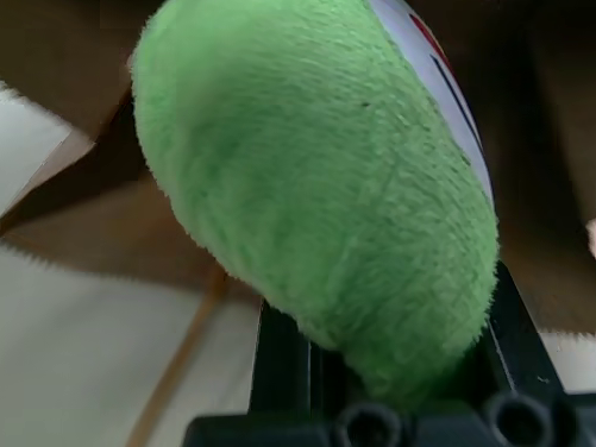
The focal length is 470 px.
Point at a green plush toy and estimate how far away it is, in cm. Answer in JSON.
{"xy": [308, 137], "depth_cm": 5.6}
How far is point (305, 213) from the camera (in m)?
0.055
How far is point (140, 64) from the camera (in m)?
0.066
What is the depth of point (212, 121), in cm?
5.7
